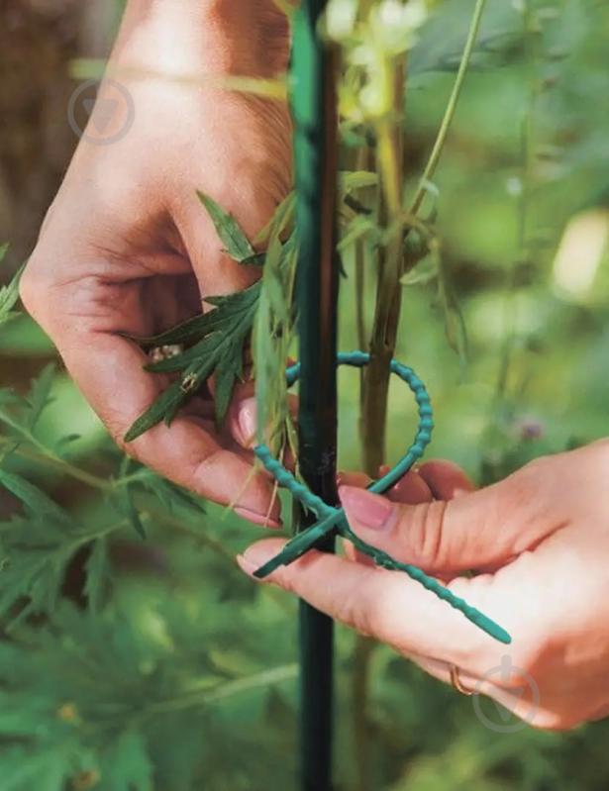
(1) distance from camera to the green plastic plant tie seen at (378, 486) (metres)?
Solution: 0.537 metres
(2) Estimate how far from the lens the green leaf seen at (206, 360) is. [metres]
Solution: 0.500 metres
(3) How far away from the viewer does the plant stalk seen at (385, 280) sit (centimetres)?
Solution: 49.1 centimetres
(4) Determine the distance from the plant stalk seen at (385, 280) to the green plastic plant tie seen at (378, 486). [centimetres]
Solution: 7.6 centimetres
